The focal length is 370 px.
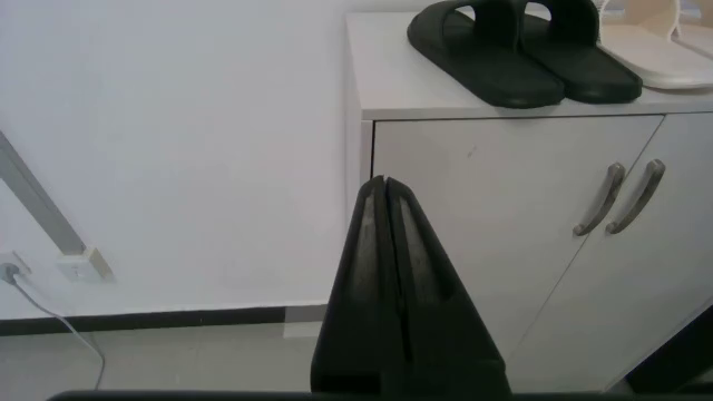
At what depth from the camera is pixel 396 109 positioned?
0.897 feet

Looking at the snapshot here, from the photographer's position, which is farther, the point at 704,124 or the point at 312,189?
the point at 312,189

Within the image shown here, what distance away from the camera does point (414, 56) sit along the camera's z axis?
1.156ft

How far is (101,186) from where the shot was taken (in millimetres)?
634

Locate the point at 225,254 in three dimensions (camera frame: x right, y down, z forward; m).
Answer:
(-0.269, 0.100, 0.767)

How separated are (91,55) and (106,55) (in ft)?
0.062

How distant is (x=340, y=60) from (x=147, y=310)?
74.9 centimetres

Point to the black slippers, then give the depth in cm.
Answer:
(524, 50), 32.9 cm

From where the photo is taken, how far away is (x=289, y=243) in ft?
2.492

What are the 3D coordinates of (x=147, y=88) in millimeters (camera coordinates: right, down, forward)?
(-301, -174, 530)

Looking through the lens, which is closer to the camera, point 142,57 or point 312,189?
point 142,57

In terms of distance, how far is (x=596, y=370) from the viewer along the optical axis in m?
0.656

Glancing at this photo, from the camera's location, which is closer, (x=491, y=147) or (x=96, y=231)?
(x=491, y=147)

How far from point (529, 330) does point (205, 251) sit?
0.617 meters

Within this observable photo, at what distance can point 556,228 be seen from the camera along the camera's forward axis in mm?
381

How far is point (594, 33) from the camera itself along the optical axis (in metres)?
0.336

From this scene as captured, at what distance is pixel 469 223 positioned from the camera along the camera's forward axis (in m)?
0.362

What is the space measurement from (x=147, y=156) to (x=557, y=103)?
0.594 metres
